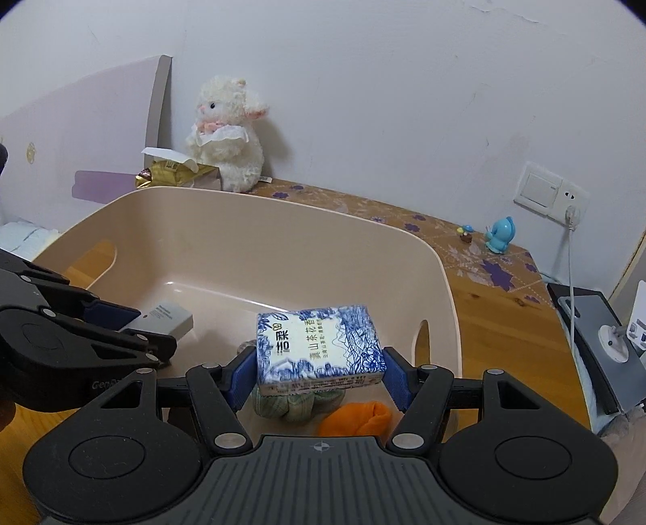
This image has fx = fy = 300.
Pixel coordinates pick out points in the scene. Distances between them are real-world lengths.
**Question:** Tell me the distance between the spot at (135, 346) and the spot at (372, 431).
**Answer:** 6.5 inches

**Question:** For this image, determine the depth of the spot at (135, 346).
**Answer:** 5.2 inches

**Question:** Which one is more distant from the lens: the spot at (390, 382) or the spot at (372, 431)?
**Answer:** the spot at (372, 431)

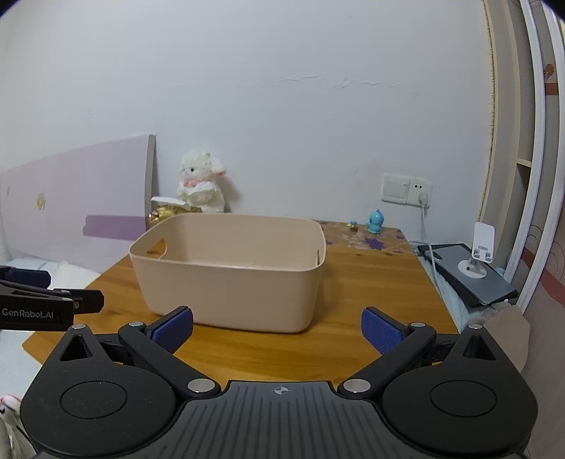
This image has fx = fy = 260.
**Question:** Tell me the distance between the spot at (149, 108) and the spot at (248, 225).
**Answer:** 26.3 inches

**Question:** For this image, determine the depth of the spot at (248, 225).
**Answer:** 20.0 inches

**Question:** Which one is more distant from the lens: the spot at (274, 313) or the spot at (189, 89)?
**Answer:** the spot at (189, 89)

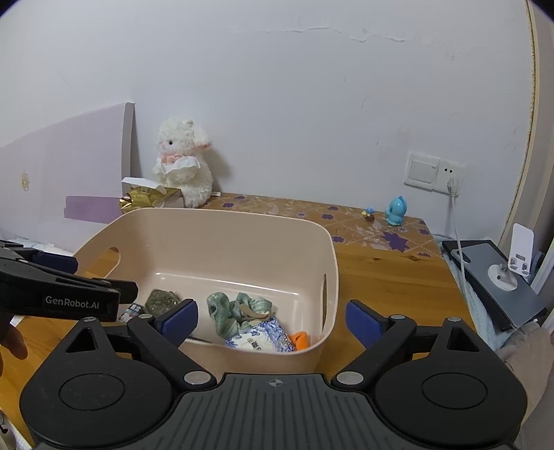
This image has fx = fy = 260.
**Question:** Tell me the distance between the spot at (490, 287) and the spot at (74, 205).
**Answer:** 50.6 inches

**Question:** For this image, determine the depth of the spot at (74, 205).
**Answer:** 28.7 inches

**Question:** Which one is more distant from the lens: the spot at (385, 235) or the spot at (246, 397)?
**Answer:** the spot at (385, 235)

